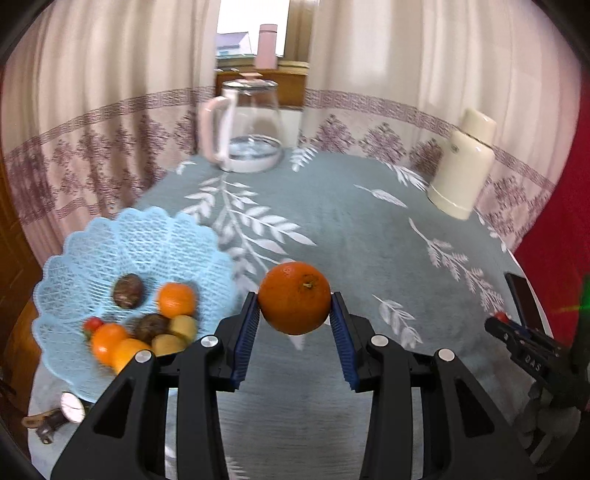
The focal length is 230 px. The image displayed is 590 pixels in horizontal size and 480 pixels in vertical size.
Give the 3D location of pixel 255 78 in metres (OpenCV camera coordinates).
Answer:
(-0.075, -0.328, 0.368)

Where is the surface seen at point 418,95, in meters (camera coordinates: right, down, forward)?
(0.346, -0.405, 0.458)

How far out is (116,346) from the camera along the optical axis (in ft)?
0.39

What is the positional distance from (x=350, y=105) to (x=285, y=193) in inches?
14.54

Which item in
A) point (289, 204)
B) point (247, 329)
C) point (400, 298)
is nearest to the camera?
point (247, 329)

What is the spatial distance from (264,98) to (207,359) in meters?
0.46

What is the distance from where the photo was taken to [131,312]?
18.2cm

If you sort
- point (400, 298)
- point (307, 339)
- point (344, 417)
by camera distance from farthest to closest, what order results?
point (400, 298) > point (307, 339) > point (344, 417)

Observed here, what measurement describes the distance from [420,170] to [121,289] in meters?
0.81

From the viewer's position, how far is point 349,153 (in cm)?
62.9

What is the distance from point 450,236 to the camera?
35.1cm

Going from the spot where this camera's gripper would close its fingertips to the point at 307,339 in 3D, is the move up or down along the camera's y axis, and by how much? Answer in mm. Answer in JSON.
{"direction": "down", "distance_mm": 57}

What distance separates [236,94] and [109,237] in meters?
0.33

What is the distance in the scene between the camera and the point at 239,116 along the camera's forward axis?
0.39 meters

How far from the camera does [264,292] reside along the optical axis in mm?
110

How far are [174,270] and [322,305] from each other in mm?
193

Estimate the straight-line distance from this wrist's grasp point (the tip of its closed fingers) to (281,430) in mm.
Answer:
112

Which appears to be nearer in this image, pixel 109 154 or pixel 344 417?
pixel 344 417

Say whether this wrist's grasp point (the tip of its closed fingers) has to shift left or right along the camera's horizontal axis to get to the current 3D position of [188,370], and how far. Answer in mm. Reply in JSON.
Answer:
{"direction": "left", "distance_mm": 33}

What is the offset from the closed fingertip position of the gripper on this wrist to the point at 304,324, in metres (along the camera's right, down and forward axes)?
(0.006, 0.006, -0.024)

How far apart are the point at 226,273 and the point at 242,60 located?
752 mm

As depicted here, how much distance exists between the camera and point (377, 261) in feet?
0.95

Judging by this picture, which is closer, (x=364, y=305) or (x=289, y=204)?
(x=364, y=305)

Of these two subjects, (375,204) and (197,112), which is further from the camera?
(197,112)

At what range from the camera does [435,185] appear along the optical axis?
0.44 meters

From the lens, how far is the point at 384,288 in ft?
0.83

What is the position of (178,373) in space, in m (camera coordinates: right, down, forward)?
(-0.040, 0.046, 0.062)
